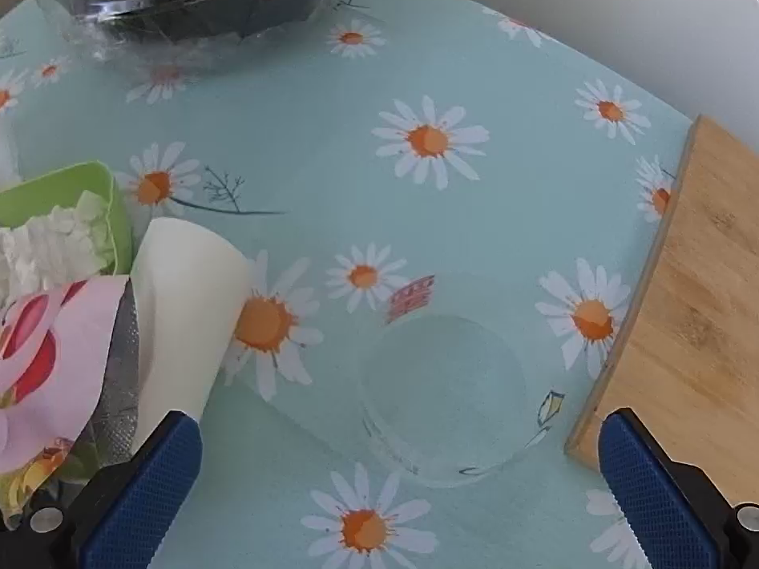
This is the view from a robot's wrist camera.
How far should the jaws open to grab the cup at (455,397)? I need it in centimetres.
8.3 centimetres
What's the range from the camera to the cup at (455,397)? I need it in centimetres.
Roughly 21.5 centimetres.
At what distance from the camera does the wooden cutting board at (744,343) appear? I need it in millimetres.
The camera is 216 millimetres from the wooden cutting board at (744,343).
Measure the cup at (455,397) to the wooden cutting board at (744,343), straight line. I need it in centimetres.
Roughly 16.3 centimetres.
